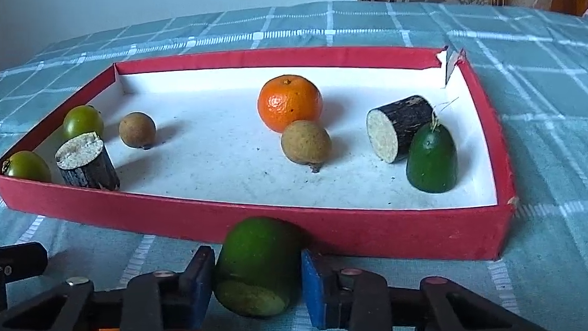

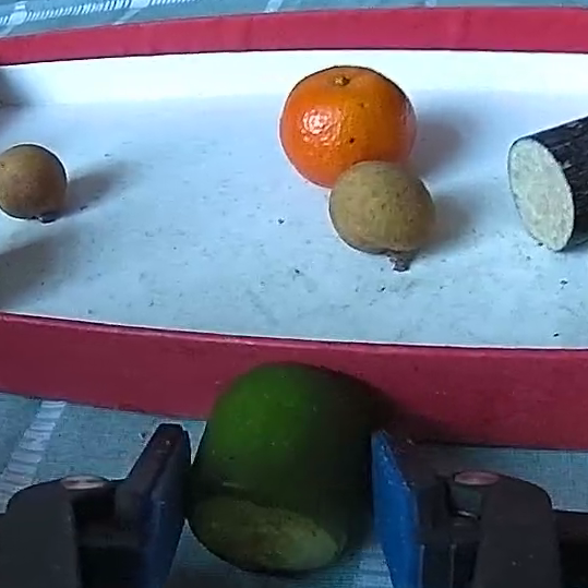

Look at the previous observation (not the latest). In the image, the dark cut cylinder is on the right.
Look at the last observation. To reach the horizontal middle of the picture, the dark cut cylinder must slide left.
